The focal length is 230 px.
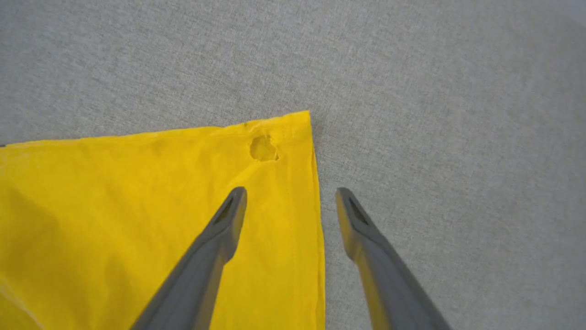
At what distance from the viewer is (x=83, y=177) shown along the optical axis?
0.145 meters

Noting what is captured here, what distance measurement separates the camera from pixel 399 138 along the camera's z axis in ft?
0.539

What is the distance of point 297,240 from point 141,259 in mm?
105

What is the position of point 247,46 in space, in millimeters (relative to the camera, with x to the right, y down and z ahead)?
(-30, -81, 155)

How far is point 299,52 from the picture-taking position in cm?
15.8

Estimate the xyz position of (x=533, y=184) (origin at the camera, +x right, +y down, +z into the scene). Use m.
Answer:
(0.199, 0.017, 0.176)

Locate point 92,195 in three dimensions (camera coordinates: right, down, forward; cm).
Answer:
(-13.2, 2.1, 14.6)

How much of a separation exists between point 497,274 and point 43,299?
342mm

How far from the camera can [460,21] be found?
0.172 m

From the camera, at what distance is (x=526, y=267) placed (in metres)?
0.178

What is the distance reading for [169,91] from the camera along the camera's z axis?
152 millimetres

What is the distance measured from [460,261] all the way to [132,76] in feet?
0.905

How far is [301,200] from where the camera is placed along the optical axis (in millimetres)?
157

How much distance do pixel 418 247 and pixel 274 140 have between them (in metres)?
0.133

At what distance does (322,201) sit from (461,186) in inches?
4.28

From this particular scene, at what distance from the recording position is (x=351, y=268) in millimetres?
164

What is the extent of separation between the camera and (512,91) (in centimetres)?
17.5

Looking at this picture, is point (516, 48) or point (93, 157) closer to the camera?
point (93, 157)

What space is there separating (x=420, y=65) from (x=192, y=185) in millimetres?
186
